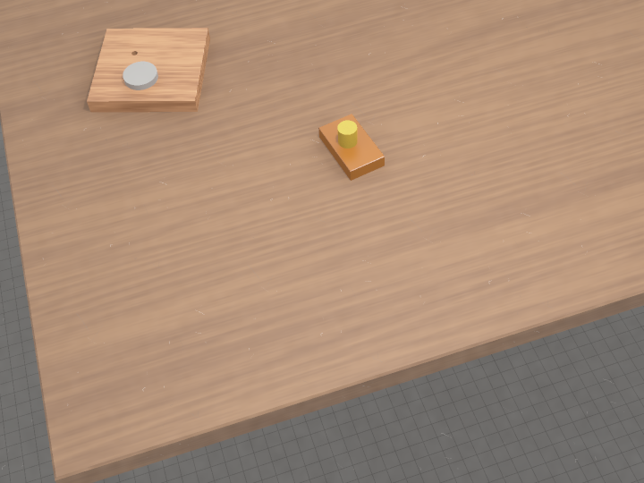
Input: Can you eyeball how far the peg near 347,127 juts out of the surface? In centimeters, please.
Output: 2.1
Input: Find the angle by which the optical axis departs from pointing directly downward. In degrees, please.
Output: 36
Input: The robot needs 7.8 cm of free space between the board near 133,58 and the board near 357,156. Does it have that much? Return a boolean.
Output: true
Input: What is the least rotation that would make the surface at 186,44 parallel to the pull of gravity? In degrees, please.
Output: 90
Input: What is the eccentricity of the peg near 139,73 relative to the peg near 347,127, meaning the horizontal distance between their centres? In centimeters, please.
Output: 25.0
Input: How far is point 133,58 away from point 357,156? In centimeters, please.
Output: 29.4
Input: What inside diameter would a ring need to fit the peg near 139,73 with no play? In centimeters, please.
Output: 3.8
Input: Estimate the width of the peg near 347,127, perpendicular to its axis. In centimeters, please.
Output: 2.0
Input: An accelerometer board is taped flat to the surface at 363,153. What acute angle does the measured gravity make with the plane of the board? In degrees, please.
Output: 90
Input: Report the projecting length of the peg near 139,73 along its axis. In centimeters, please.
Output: 0.7
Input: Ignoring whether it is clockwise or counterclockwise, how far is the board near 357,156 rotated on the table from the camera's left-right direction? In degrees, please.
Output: 62
